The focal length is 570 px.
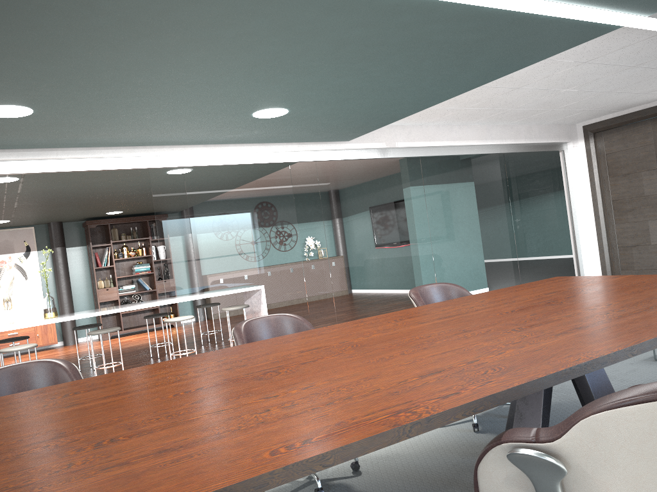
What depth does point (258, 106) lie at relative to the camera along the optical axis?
3.69 m

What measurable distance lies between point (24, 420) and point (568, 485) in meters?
1.38

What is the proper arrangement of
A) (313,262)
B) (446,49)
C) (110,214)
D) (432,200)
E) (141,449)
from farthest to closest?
1. (110,214)
2. (432,200)
3. (313,262)
4. (446,49)
5. (141,449)

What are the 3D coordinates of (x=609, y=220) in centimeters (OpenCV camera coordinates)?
(347, -31, 703)

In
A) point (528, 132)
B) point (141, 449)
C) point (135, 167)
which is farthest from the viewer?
point (528, 132)

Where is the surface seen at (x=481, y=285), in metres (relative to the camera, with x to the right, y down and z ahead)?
(1.70, 0.44, 6.33)

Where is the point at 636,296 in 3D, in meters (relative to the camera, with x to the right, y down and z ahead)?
(1.26, 0.21, 2.32)

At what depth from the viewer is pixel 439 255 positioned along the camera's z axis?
605 cm

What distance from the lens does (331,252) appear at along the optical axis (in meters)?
5.37

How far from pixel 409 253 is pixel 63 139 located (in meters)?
3.39

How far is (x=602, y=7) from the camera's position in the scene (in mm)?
2712

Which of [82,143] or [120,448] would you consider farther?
[82,143]

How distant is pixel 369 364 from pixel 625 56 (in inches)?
148

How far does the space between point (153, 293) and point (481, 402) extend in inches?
372

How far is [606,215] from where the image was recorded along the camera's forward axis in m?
7.05

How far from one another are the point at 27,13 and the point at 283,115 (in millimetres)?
2159

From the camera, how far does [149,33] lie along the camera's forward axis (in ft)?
7.64

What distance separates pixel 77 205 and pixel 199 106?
4.82 meters

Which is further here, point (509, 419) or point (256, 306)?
point (256, 306)

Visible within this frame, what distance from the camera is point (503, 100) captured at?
5.25 metres

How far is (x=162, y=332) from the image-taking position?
9370 millimetres

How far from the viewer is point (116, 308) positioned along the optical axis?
6091mm

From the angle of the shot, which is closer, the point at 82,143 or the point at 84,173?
the point at 82,143
